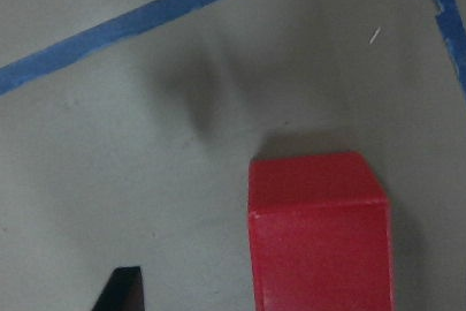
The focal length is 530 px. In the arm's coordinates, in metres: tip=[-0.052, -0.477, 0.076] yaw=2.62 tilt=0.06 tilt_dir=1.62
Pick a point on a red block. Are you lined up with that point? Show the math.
Red block: at (318, 207)
Where the gripper would land: (294, 237)
Error right in the picture ≈ 0.008 m
Error up in the picture ≈ 0.010 m
Picture right, in the arm's axes = (cos(yaw), sin(yaw)) = (cos(2.62), sin(2.62)) = (-0.867, 0.498)
Picture up, in the arm's axes = (-sin(yaw), cos(yaw)) = (-0.498, -0.867)
Move = error right · picture right + error up · picture up = 0.008 · (-0.867, 0.498) + 0.010 · (-0.498, -0.867) = (-0.012, -0.005) m
Target = tip + move = (-0.052, -0.477) + (-0.012, -0.005) = (-0.064, -0.482) m
Length of the move = √((-0.012)² + (-0.005)²) = 0.013 m
Lined up (within 0.02 m)? 0.013 < 0.02, so yes
